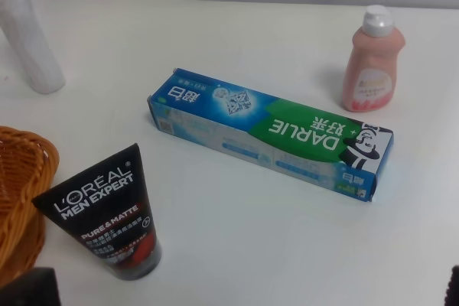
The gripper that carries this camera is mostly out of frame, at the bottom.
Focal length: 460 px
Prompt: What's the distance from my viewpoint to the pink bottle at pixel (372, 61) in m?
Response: 0.437 metres

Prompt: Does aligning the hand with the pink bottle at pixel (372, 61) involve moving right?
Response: yep

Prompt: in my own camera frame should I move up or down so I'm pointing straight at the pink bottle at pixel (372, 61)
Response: up

